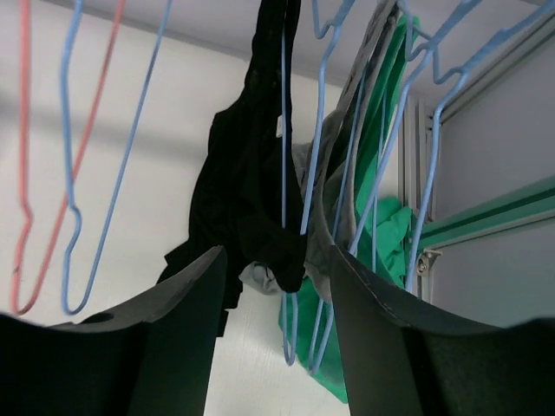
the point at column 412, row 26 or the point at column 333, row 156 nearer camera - The point at column 412, row 26.
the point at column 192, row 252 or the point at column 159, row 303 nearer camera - The point at column 159, row 303.
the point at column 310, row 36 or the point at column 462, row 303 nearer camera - The point at column 462, row 303.
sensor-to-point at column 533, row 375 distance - 3 cm.
